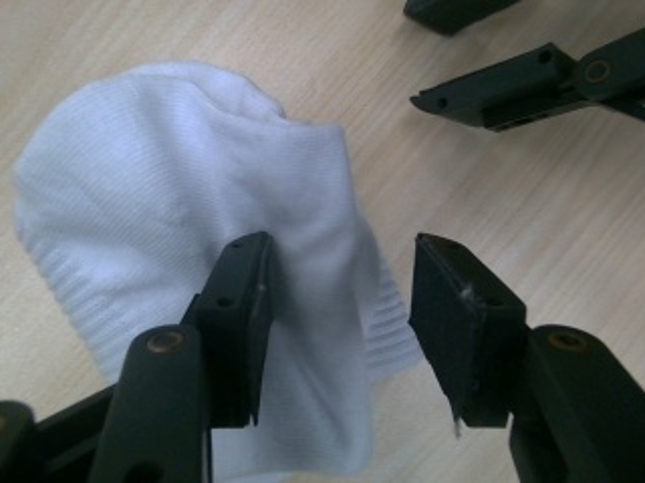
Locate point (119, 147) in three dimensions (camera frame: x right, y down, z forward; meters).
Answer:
(-0.045, -0.021, 0.094)

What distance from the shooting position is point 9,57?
0.115 meters

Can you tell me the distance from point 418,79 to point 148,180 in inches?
3.68

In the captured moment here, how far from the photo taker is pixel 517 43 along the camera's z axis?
152mm

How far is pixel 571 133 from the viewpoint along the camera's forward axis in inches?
6.21

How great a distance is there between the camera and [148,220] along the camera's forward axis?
0.096 meters

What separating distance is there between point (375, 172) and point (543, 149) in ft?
0.203

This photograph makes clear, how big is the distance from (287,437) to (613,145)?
151 mm

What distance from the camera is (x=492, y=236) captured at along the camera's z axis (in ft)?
0.495

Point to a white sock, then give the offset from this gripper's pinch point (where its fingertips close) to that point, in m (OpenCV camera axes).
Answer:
(174, 202), offset (-0.037, -0.016, -0.017)

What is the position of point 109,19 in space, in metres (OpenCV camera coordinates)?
(-0.061, -0.064, 0.121)

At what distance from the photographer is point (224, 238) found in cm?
10.2

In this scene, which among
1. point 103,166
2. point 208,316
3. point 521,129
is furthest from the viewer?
point 521,129

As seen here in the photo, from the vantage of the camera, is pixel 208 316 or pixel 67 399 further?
pixel 67 399

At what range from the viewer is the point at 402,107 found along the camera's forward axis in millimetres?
143

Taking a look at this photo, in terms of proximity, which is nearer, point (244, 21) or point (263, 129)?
point (263, 129)

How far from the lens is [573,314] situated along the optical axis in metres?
0.159

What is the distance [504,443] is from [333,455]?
7.6 centimetres
